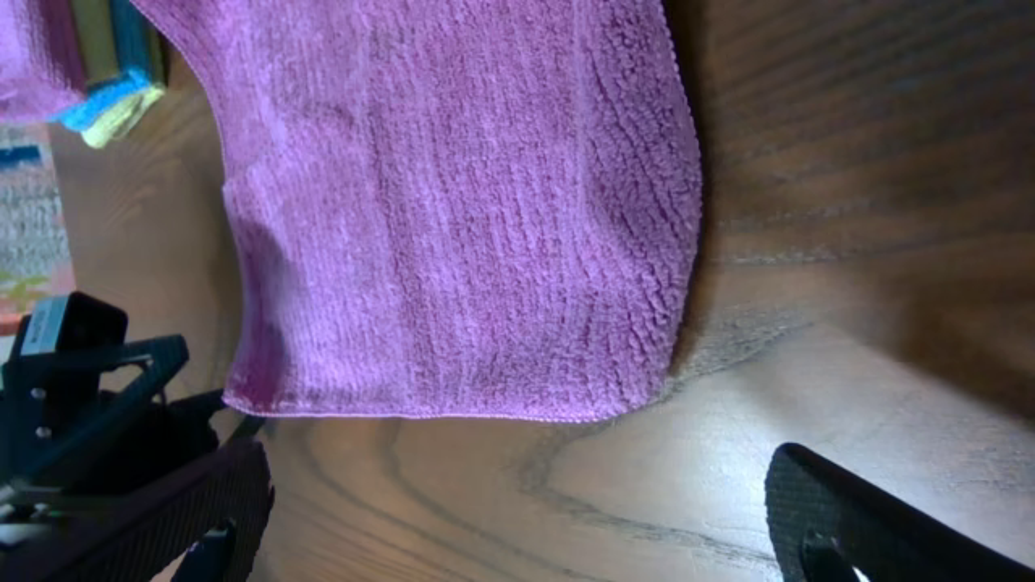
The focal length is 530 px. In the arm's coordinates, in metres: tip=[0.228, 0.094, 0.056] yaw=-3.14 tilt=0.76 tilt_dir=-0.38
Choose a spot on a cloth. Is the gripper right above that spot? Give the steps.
Cloth: at (461, 191)
Going straight down, the gripper lands at: (652, 398)
Gap right in the image ≈ -0.084 m
Gap up in the image ≈ 0.052 m
Image right, in the arm's axes = (cos(yaw), sin(yaw)) = (cos(-3.14), sin(-3.14)) = (-1.000, -0.002)
Image up, in the arm's axes = (-sin(yaw), cos(yaw)) = (0.002, -1.000)
Move = gap right × image right + gap up × image up = -0.084 × (-1.000, -0.002) + 0.052 × (0.002, -1.000) = (0.084, -0.052) m
Goal = tip + move = (0.228, 0.094) + (0.084, -0.052) = (0.312, 0.042) m
Length of the move = √(0.084² + (-0.052)²) = 0.099 m
Lined up (within 0.02 m)? 0.099 ≥ 0.02, so no
